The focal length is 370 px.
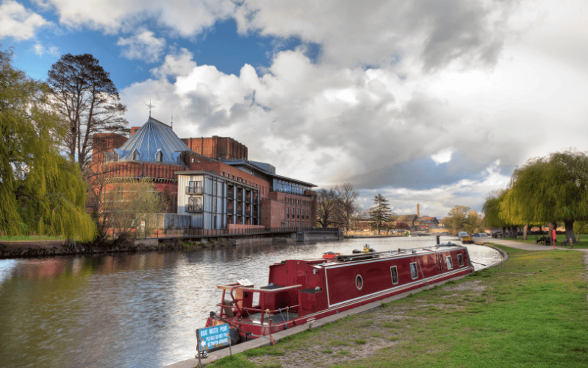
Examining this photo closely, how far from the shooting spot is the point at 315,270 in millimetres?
10188

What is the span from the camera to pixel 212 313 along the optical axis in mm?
8047

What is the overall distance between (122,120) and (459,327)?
36.1m

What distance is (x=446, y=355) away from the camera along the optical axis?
6062 mm

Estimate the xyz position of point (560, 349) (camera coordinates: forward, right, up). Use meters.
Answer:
(5.80, 4.15, -2.58)

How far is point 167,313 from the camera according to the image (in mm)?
13133

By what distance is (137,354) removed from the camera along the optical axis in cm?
918

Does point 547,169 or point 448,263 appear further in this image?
point 547,169

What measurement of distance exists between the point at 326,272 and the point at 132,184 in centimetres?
3514

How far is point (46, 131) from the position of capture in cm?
1591

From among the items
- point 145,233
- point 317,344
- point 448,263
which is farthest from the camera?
point 145,233

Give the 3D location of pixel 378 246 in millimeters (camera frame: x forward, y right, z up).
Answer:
(57438, 13090, -9577)

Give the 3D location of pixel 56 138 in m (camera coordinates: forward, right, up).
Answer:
(16.69, -10.65, 2.03)

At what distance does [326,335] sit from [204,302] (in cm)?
820

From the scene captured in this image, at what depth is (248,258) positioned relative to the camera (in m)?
34.3

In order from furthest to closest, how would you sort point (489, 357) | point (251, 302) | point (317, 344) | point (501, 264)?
point (501, 264), point (251, 302), point (317, 344), point (489, 357)

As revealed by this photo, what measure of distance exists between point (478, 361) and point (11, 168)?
16.4 meters

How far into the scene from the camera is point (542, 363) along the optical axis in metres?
5.32

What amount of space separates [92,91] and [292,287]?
34392 millimetres

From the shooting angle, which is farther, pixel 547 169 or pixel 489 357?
pixel 547 169

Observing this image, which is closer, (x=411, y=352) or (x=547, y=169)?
(x=411, y=352)

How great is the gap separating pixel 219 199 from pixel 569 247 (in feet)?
148

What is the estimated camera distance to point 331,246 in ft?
200
